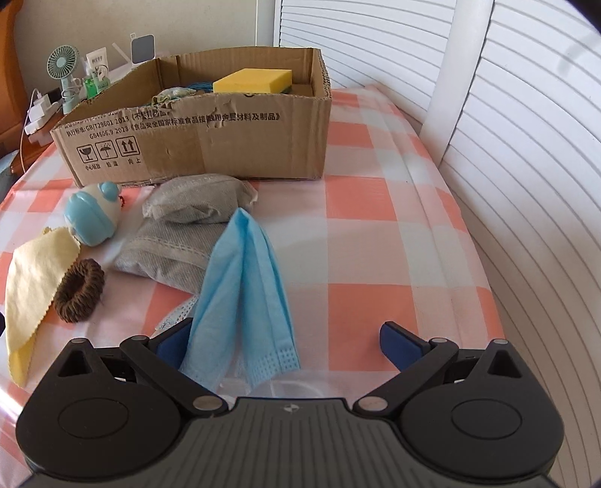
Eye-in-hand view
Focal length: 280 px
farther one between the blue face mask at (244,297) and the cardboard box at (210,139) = cardboard box
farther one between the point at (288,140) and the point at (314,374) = point at (288,140)
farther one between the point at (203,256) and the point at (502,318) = point at (502,318)
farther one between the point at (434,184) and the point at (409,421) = point at (434,184)
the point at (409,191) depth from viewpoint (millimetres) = 228
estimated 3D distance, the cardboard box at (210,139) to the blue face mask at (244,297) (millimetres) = 131
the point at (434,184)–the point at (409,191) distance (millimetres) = 35
